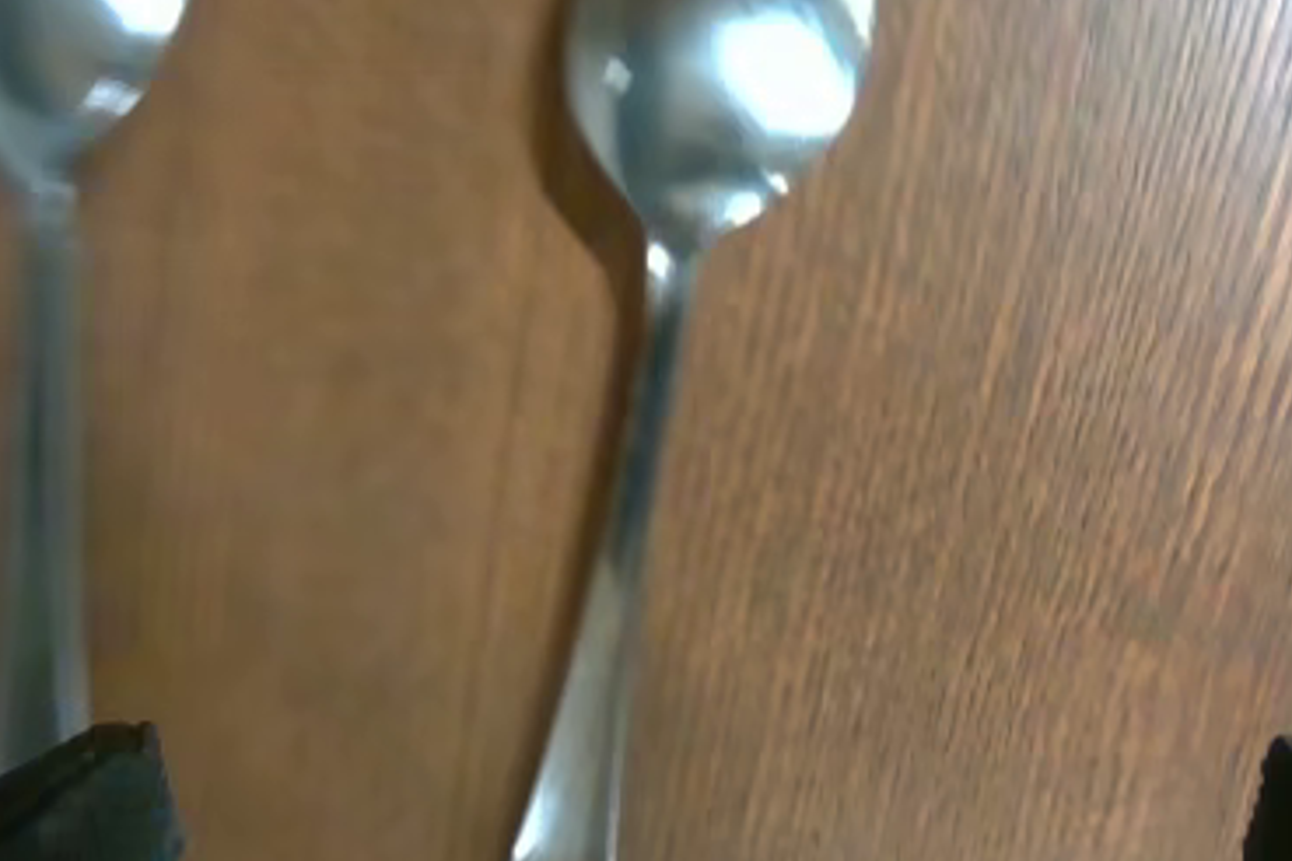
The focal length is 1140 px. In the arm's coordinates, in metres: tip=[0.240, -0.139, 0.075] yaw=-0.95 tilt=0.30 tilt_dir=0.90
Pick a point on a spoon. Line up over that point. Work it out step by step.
Spoon: pixel (684, 271)
Going straight down, the gripper lands at: (749, 520)
Offset right in the image ≈ -0.011 m
Offset up in the image ≈ 0.038 m
Image right, in the arm's axes = (cos(yaw), sin(yaw)) = (cos(-0.95), sin(-0.95)) = (0.582, -0.813)
Image up, in the arm's axes = (-sin(yaw), cos(yaw)) = (0.813, 0.582)
Move = offset right × image right + offset up × image up = -0.011 × (0.582, -0.813) + 0.038 × (0.813, 0.582) = (0.024, 0.031) m
Target = tip + move = (0.240, -0.139) + (0.024, 0.031) = (0.264, -0.108) m
Length of the move = √(0.024² + 0.031²) = 0.039 m
Lined up before the move (within 0.02 m)? 0.039 ≥ 0.02, so no
